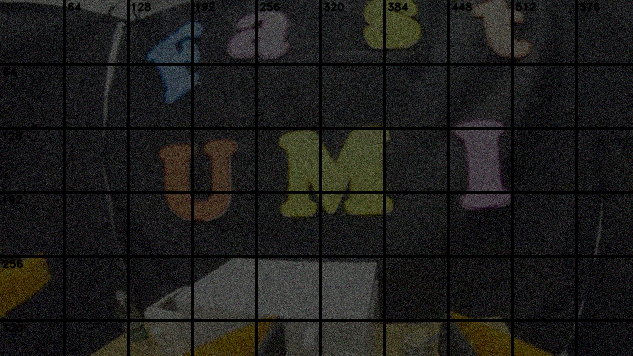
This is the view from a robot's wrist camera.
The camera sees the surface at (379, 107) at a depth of 94.3 centimetres.
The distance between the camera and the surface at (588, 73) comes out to 69.7 centimetres.
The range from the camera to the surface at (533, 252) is 79.6 centimetres.
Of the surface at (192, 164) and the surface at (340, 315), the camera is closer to the surface at (340, 315).
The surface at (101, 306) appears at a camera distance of 82.6 centimetres.
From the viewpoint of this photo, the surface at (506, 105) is 81.7 centimetres away.
